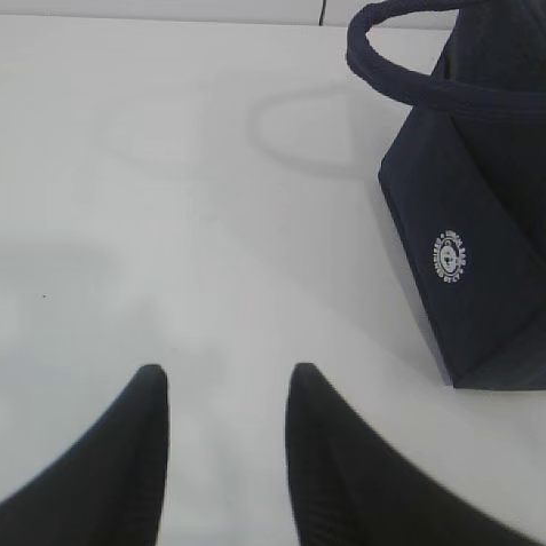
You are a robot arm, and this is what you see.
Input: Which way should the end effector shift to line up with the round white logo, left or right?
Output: right
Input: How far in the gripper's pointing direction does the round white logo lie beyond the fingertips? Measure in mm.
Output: 158
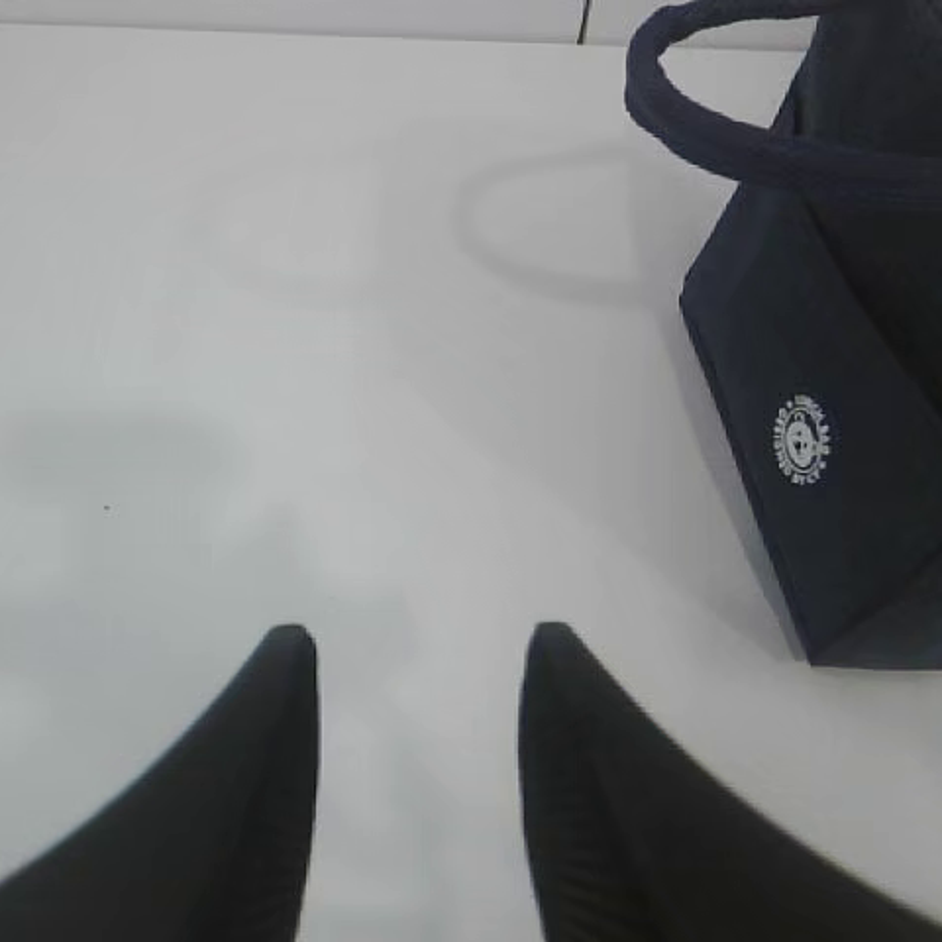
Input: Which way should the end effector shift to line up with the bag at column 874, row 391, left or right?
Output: right
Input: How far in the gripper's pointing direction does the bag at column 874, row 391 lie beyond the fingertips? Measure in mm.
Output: 132
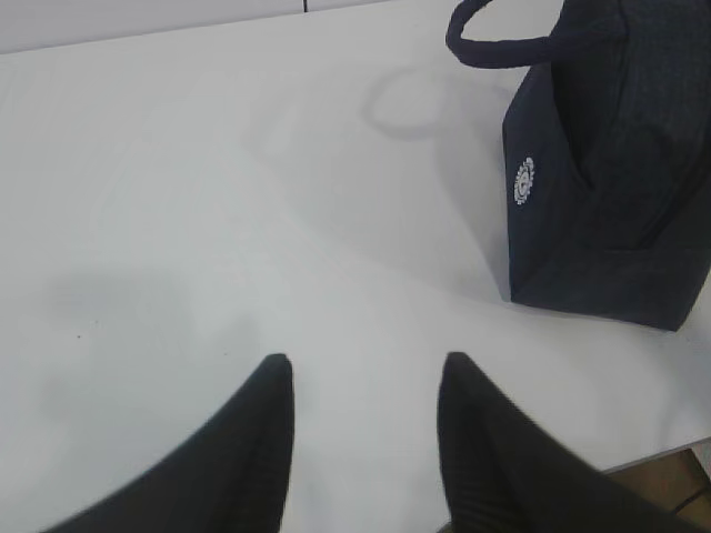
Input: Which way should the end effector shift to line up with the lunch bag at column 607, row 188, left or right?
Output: right
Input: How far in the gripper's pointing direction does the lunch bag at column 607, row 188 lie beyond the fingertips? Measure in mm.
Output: 161
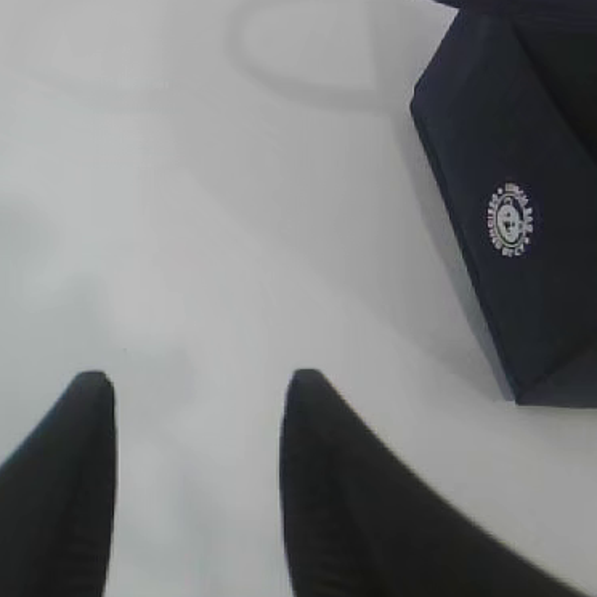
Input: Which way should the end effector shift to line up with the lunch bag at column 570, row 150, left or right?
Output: right
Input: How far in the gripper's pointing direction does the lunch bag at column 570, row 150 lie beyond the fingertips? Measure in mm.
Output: 134
